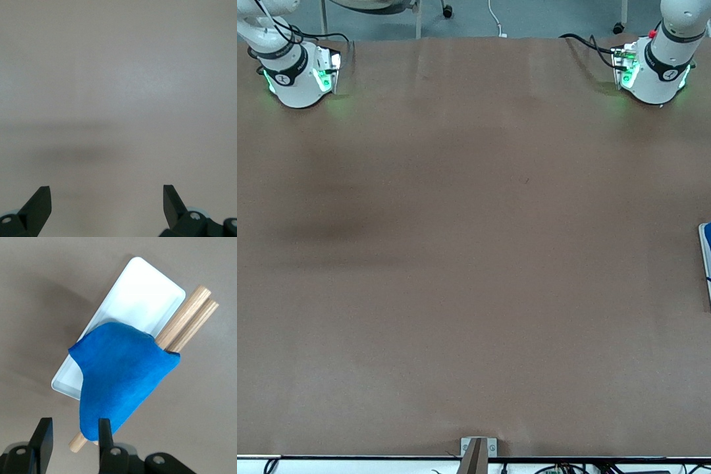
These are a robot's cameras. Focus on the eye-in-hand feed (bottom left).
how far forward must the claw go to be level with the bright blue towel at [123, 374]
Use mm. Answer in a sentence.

The fingertips would draw even with the bright blue towel at [123, 374] after a forward move of 113 mm.

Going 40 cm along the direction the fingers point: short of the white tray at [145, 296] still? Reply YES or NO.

NO

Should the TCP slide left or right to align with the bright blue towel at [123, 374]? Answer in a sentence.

With respect to the fingers, the bright blue towel at [123, 374] is located on the right.

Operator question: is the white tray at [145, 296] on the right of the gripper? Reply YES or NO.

YES

